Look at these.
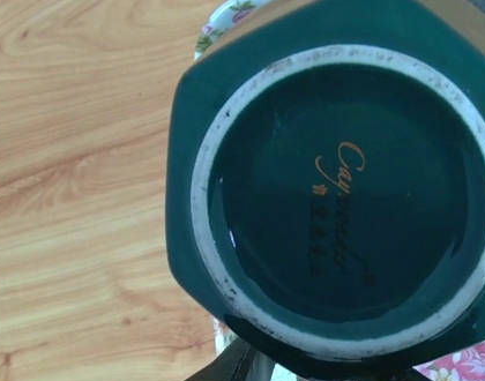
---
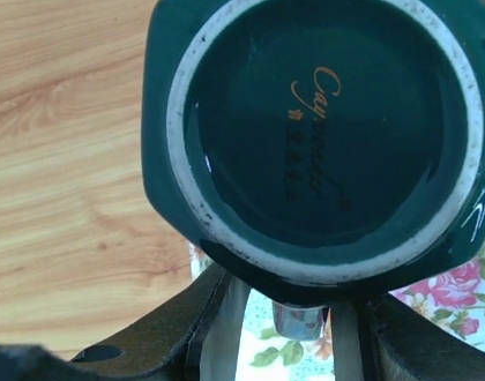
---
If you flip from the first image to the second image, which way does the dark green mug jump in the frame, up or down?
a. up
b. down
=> a
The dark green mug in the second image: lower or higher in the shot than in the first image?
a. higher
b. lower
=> a
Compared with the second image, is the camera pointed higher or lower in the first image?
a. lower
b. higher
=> b
